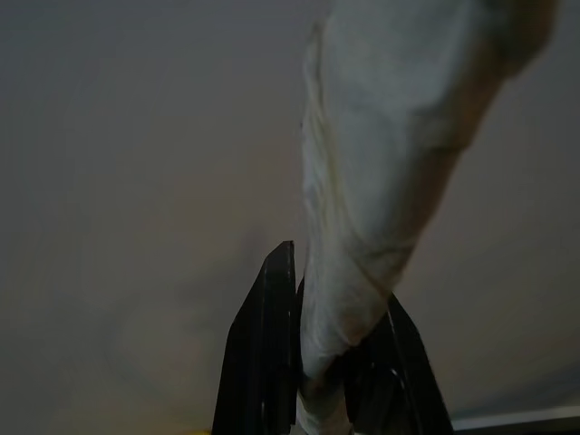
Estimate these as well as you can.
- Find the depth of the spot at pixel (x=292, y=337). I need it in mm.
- 69 millimeters
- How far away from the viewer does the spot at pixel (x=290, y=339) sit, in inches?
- 2.7 inches
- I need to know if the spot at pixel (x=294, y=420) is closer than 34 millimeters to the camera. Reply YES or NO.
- NO
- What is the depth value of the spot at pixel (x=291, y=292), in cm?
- 7.6 centimeters
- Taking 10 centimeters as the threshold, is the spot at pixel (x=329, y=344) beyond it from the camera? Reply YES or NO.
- NO
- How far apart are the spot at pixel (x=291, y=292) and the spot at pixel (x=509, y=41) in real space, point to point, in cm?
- 7.0 centimeters
